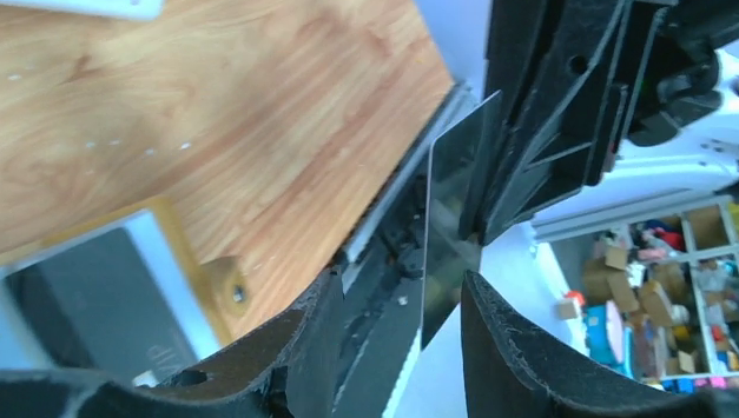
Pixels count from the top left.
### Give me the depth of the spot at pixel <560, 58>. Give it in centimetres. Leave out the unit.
20.1

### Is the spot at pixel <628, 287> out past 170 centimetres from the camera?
Yes

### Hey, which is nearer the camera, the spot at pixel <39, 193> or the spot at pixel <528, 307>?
spot at pixel <39, 193>

